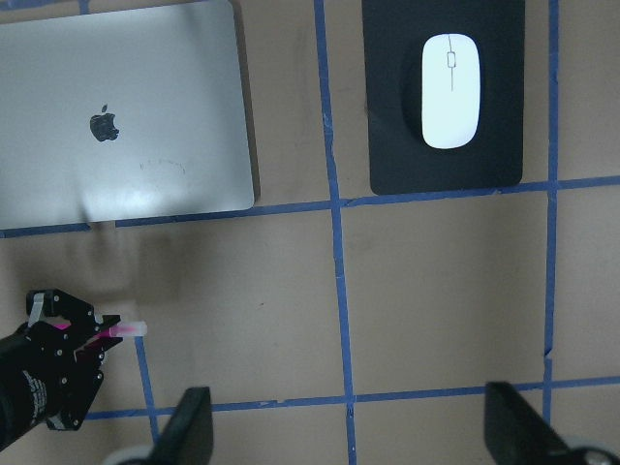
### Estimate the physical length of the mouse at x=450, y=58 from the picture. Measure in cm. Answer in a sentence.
Based on the photo, the length of the mouse at x=450, y=58 is estimated at 11.4 centimeters.

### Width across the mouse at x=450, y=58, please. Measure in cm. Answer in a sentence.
The mouse at x=450, y=58 is roughly 5.8 centimeters across.

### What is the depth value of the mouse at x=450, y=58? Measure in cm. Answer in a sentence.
In camera coordinates, the mouse at x=450, y=58 has a depth of 44.8 centimeters.

